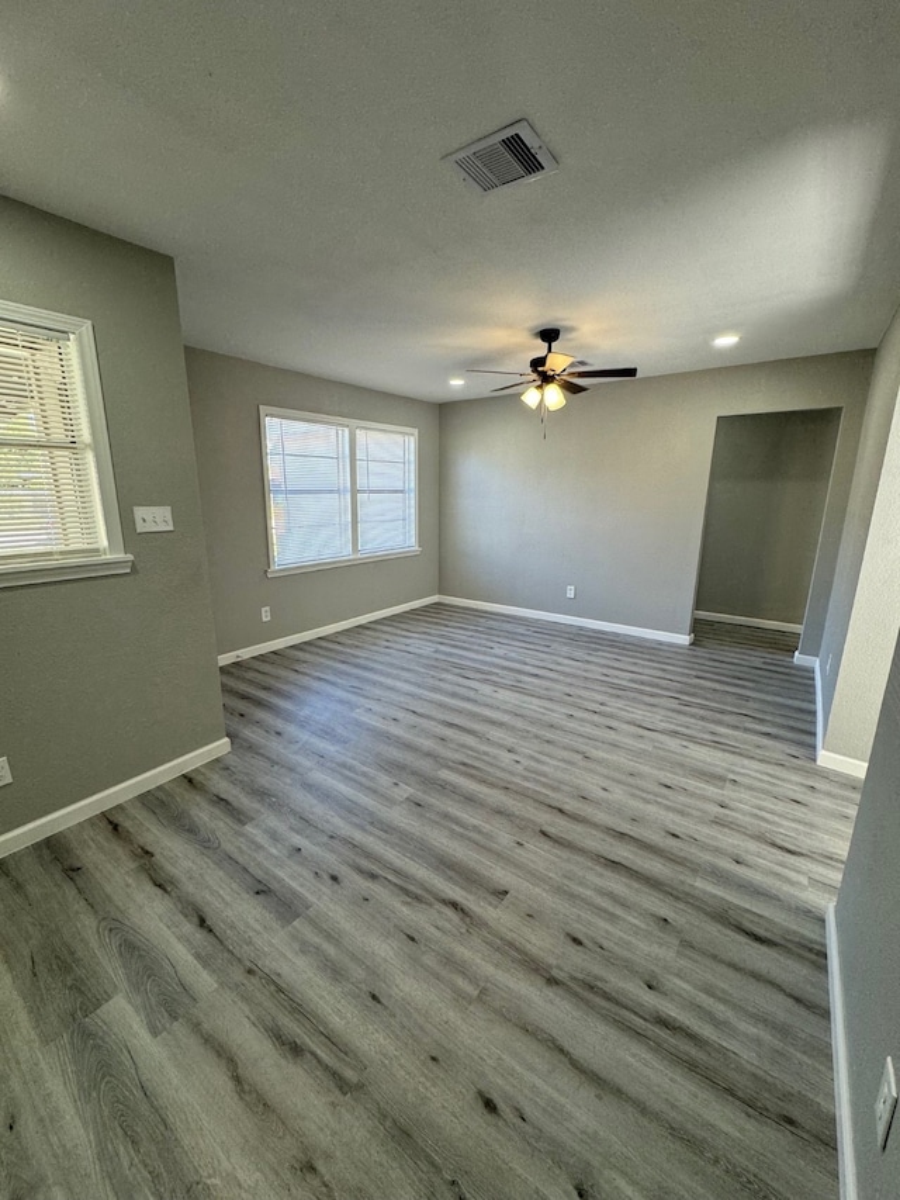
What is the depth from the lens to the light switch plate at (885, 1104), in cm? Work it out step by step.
Edges: (894, 1065), (877, 1148)
Physical size parallel to the image plane: about 16.3 cm
Size in pixels = sqrt((894 - 877)^2 + (1148 - 1065)^2) = 85 px
Focal length: about 470 px
Distance = focal length * physical size / size in pixels = 470 * 16.3 / 85 = 90.1 cm
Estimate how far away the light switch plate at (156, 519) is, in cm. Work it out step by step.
Edges: (134, 519), (173, 519)
Physical size parallel to the image plane: about 19.4 cm
Size in pixels = 173 - 134 = 39 px
Distance = focal length * physical size / size in pixels = 470 * 19.4 / 39 = 233.8 cm
